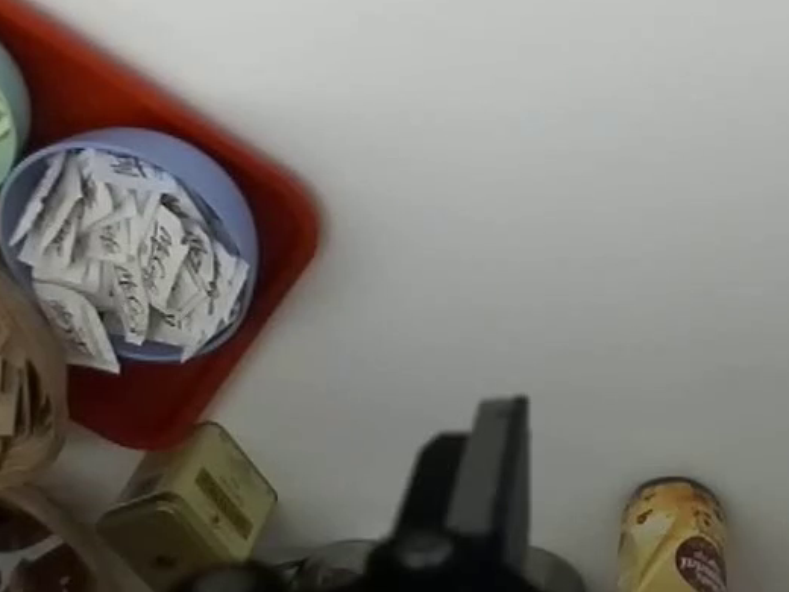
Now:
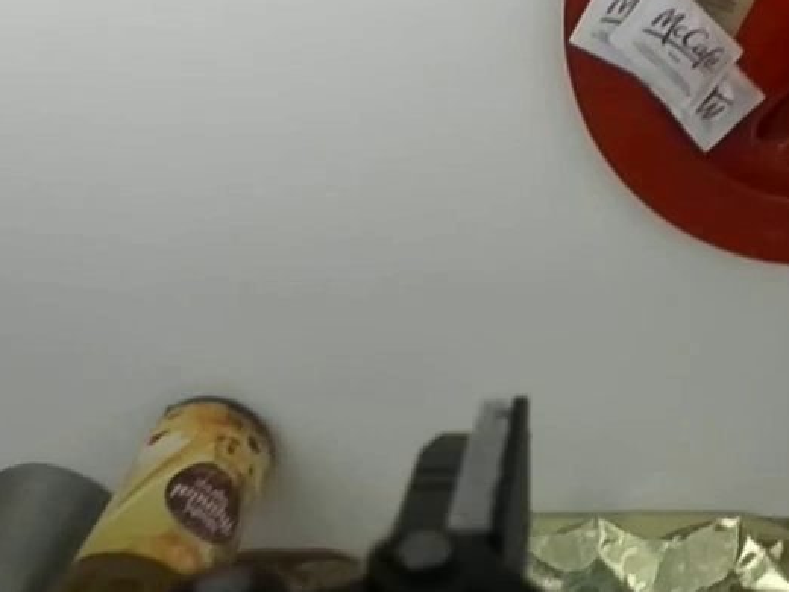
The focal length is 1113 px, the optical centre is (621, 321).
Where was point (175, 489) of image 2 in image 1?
[682, 562]
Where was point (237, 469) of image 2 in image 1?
[716, 539]
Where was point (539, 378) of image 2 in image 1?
out of view
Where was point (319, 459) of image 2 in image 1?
[762, 524]
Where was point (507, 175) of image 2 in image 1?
out of view
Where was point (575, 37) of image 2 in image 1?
out of view
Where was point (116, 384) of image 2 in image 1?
[591, 474]
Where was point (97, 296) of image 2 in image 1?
[586, 403]
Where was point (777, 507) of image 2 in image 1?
out of view
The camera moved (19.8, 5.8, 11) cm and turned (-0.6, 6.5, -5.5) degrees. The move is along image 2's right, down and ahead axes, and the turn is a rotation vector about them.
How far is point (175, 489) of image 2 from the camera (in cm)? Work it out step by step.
Match in image 1: (682, 562)
Lens distortion: small
Corrected for the turn = (682, 562) rotated by (0.6, -6.5, 5.5) degrees = (533, 549)
Shift in x = 533 - 175 = 358 px
Pixels from centre = 533 - 621 = -88 px
Depth = (focal length × move right - pixels from centre × move ahead) / shift = (1113 × 19.8 - (-88) × 11) / 358 = (22037.4 - (-968)) / 358 = 23005.4 / 358 = 64.3 cm
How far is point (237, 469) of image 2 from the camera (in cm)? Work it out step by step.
Match in image 1: (716, 539)
Lens distortion: small
Corrected for the turn = (716, 539) rotated by (0.6, -6.5, 5.5) degrees = (569, 528)
Shift in x = 569 - 237 = 332 px
Pixels from centre = 569 - 621 = -52 px
Depth = (focal length × move right - pixels from centre × move ahead) / shift = (1113 × 19.8 - (-52) × 11) / 332 = (22037.4 - (-572)) / 332 = 22609.4 / 332 = 68.1 cm
